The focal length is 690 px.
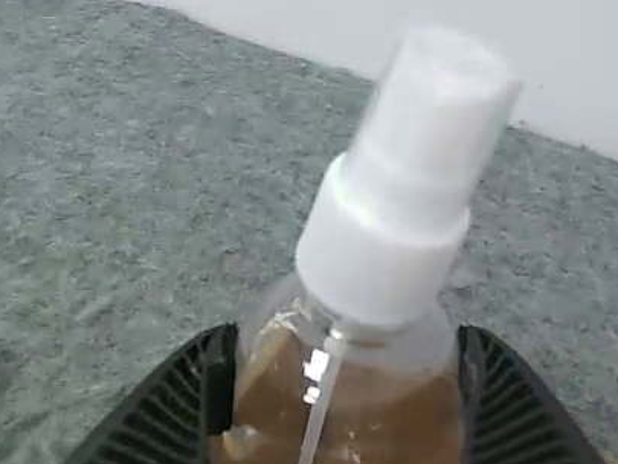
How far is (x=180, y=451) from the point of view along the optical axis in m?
0.10

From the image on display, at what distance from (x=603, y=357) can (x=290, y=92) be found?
8.23 inches

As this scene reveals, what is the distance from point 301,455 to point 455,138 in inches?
2.42

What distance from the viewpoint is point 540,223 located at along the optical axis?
308mm

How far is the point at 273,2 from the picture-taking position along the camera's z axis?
39.0 cm

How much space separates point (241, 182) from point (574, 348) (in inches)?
6.25

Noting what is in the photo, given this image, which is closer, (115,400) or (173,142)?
(115,400)

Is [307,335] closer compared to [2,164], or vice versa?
[307,335]

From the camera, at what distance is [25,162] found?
31.6cm

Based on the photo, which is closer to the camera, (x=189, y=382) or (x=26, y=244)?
(x=189, y=382)

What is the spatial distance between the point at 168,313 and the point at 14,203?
0.09 m

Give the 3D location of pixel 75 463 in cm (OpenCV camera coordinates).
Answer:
(-2.9, 2.8, 9.0)

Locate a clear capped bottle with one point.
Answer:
[337,451]

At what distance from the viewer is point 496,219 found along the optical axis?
308 mm

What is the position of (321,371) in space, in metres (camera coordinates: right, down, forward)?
(0.002, 0.022, 0.111)

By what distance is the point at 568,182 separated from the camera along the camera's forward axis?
13.03 inches

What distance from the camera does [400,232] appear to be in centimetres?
9.3

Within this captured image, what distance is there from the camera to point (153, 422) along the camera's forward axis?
0.325 ft
